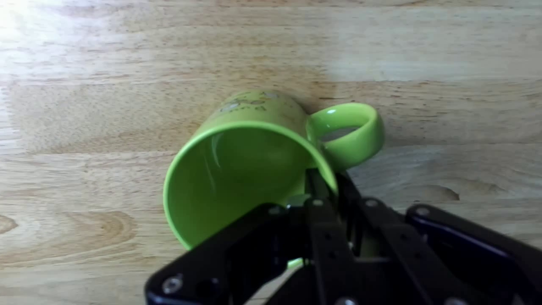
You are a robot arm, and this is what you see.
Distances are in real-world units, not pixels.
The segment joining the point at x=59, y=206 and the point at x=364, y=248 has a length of 25 centimeters.
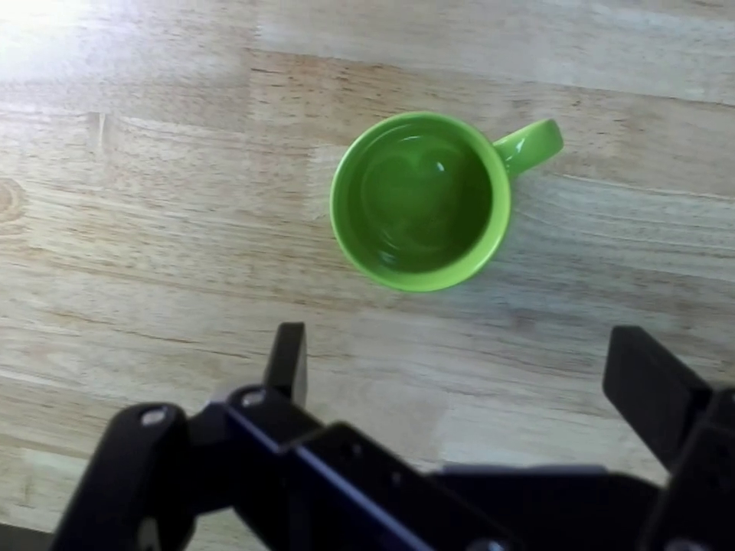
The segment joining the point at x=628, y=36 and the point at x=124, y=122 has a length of 32 centimeters.
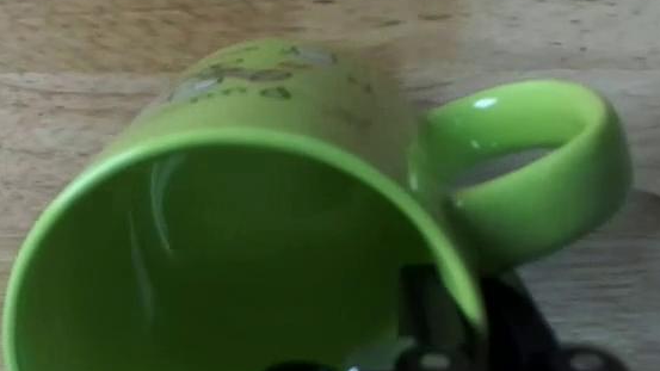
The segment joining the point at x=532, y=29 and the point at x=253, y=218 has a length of 10 centimeters.
